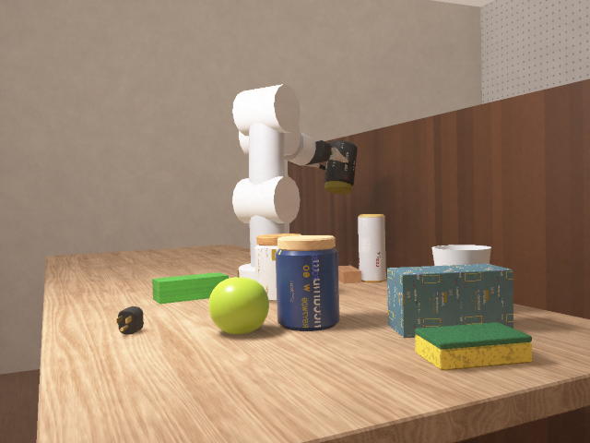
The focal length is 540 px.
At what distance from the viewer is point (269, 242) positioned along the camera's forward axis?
0.872m

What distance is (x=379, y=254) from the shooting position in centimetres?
105.0

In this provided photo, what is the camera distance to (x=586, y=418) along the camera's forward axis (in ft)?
3.293

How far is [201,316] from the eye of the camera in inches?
31.23

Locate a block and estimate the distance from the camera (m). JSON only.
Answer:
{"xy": [185, 287], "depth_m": 0.916}

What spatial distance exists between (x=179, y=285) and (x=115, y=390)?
16.89 inches

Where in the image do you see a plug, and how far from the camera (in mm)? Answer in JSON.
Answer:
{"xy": [130, 320], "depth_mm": 686}

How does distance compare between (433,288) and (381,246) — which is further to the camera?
(381,246)

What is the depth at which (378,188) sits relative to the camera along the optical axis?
1.602m

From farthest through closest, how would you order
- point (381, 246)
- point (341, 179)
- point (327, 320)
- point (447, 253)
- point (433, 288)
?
point (341, 179)
point (381, 246)
point (447, 253)
point (327, 320)
point (433, 288)

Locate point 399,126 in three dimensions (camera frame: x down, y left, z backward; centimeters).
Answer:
(-26.3, -29.2, -149.3)

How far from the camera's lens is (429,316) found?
63.9 centimetres

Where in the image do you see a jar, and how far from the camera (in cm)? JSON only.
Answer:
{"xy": [307, 282], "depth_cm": 67.5}

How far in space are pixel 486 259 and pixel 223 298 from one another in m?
0.367

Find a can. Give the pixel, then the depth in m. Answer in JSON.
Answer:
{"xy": [371, 247], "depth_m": 1.047}

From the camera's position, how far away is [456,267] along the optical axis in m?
0.685

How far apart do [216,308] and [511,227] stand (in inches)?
29.59

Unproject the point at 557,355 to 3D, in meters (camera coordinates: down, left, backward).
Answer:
(0.138, -0.270, -0.551)

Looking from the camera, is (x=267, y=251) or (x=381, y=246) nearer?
(x=267, y=251)

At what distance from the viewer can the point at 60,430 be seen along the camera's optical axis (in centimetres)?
40.3

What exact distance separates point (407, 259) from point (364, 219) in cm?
48.5
